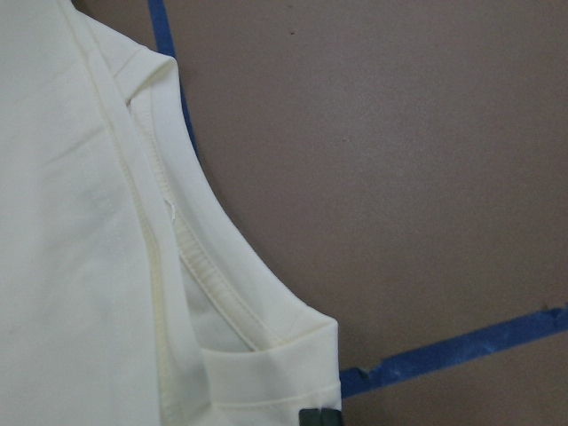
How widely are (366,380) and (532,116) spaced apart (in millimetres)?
152

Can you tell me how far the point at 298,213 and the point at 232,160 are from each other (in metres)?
0.047

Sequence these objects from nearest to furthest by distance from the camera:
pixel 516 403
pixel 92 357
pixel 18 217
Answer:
1. pixel 516 403
2. pixel 92 357
3. pixel 18 217

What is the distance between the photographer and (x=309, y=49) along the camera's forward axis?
9.26 inches

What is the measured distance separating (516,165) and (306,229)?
4.10 inches

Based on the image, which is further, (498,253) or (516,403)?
(498,253)

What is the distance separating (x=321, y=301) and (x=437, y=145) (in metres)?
0.096

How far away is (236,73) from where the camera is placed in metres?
0.234

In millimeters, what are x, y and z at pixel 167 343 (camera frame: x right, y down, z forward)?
(-49, 56, 172)

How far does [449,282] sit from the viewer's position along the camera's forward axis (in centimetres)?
17.6

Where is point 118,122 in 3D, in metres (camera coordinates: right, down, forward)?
(-0.091, -0.049, 0.225)

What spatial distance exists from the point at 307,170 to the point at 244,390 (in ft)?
0.343

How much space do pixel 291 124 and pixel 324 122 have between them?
1.7cm

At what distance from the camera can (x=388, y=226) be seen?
0.621 ft

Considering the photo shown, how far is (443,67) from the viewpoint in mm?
221

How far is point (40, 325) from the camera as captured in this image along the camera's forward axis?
0.613 feet

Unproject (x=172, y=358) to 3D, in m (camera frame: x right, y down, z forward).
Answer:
(-0.046, 0.061, 0.170)

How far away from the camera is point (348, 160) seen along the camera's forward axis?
0.674 ft

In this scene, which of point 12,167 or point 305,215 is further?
point 12,167

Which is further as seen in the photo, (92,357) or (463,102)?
(463,102)

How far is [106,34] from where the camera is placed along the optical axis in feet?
0.822

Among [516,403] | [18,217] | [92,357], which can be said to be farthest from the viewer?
[18,217]

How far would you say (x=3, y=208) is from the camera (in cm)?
21.4
